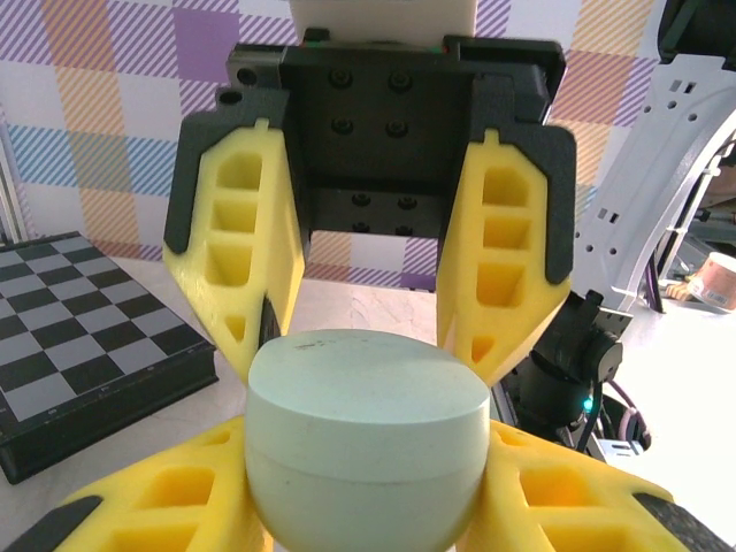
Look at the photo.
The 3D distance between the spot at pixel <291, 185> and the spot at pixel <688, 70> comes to 35 cm.
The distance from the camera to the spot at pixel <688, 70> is 33 cm.
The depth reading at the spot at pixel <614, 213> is 37 cm.
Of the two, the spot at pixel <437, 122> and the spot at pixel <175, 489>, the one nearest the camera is the spot at pixel <175, 489>.
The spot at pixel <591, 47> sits 59 cm from the camera.
